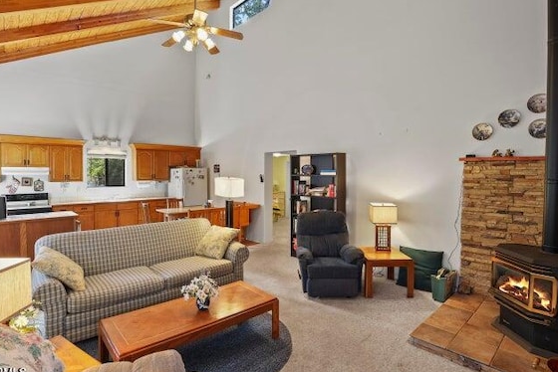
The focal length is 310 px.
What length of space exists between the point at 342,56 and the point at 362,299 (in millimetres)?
3824

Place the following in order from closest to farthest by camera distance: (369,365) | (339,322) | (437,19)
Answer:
(369,365) → (339,322) → (437,19)

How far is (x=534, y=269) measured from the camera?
2707 mm

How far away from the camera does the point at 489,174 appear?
3.76 metres

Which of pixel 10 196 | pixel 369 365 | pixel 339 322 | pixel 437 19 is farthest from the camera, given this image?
pixel 10 196

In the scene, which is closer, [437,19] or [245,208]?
[437,19]

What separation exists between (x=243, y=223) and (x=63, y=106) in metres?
4.75

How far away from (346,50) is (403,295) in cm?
385

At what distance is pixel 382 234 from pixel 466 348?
6.20 ft

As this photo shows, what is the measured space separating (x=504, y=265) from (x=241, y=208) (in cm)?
472

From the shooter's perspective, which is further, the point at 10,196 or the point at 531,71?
the point at 10,196

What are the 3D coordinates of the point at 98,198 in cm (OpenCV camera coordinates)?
(-426, 29, 724)

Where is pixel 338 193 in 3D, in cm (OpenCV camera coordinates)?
(98, 12, 520)

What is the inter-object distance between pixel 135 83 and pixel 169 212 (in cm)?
366

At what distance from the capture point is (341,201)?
524 centimetres

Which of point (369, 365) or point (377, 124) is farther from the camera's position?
point (377, 124)

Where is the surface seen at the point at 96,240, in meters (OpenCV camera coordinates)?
(-2.08, 0.61, 3.50)

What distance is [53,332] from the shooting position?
2653mm

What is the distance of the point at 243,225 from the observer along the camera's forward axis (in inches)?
270

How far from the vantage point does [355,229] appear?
5.27 meters

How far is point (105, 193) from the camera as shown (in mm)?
7348

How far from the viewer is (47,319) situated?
2642mm

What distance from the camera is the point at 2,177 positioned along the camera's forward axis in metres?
5.89
